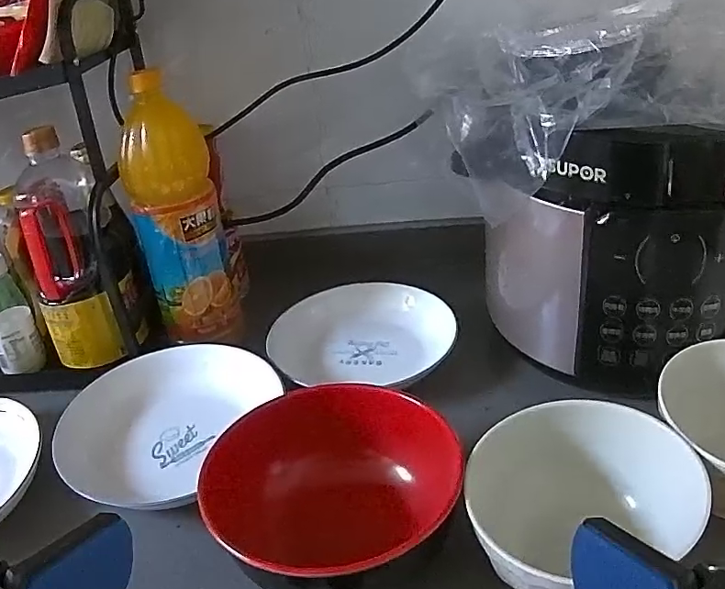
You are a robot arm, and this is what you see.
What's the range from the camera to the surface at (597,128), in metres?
0.451 metres
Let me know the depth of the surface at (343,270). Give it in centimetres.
80.9 centimetres
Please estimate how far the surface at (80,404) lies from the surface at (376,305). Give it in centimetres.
31.7 centimetres
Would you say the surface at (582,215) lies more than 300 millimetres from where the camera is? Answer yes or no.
Yes
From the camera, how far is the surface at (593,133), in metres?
0.448 metres
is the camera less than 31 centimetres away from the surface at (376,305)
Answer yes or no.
No
